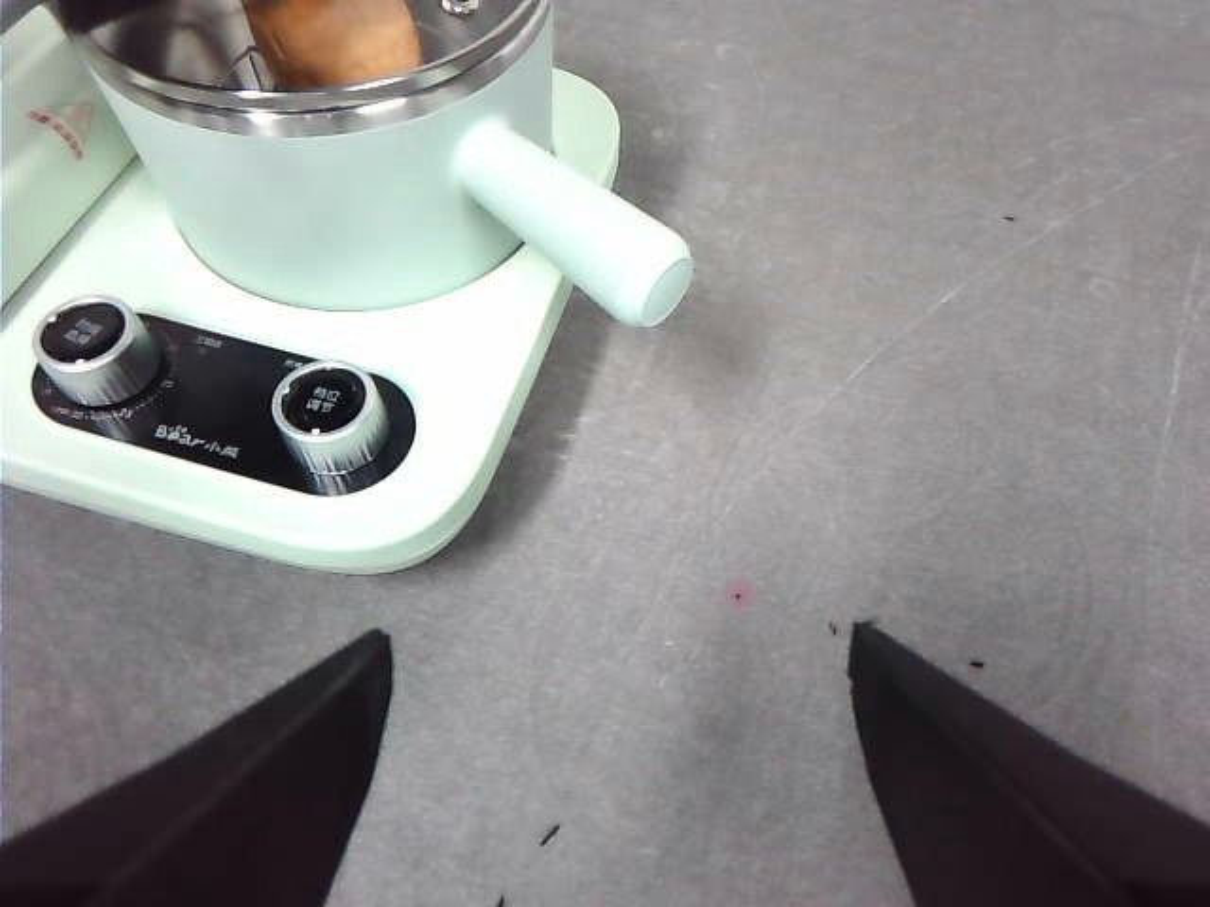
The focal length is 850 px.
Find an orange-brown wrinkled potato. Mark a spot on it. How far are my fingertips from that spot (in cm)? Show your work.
Where the fingertips would meet: at (626, 655), depth ≈ 12.3 cm
Orange-brown wrinkled potato: at (335, 34), depth ≈ 29.0 cm
Forward = object depth - fingertip depth = 29.0 - 12.3 = 16.7 cm
Right of the fingertips ≈ -9.7 cm
Down from the fingertips ≈ -17.1 cm
Total distance = sqrt(forward^2 + right^2 + down^2) = sqrt(16.7^2 + (-9.7)^2 + (-17.1)^2) = 25.8 cm
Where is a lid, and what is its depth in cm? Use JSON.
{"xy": [379, 85], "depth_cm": 24.8}
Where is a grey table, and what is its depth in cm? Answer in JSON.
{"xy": [946, 378], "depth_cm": 38.5}
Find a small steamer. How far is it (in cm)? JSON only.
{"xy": [339, 210], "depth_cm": 27.8}
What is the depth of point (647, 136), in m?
0.463
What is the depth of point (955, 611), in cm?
32.7
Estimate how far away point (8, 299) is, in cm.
31.2
